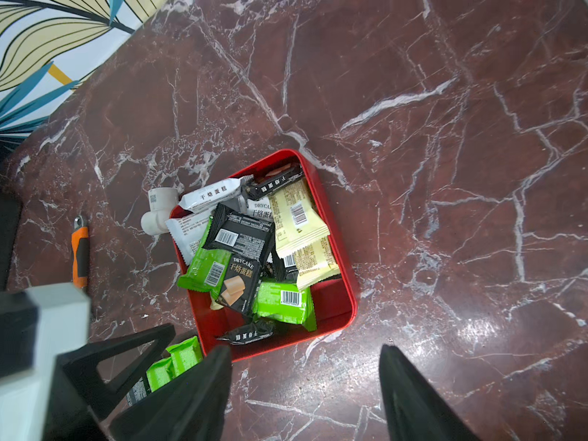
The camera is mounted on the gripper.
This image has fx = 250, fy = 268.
what length is the green packet at (x=284, y=304)
Report lengths in cm. Best guess, 7.1cm.
Give the 3D distance separating the storage box at (x=335, y=293) and the black barcode packet at (x=240, y=233). Report lengths in cm. That's roughly 13.1cm.
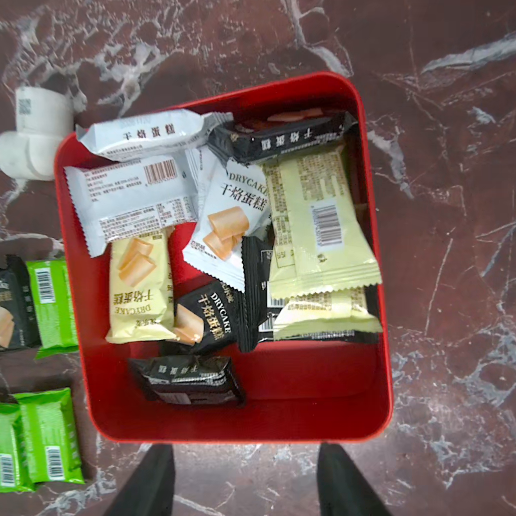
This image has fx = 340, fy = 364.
Give the 3D distance separating the red box at (x=317, y=386) and the white packet at (x=127, y=139). Report lengths in cm. That's roughly 19.2cm.
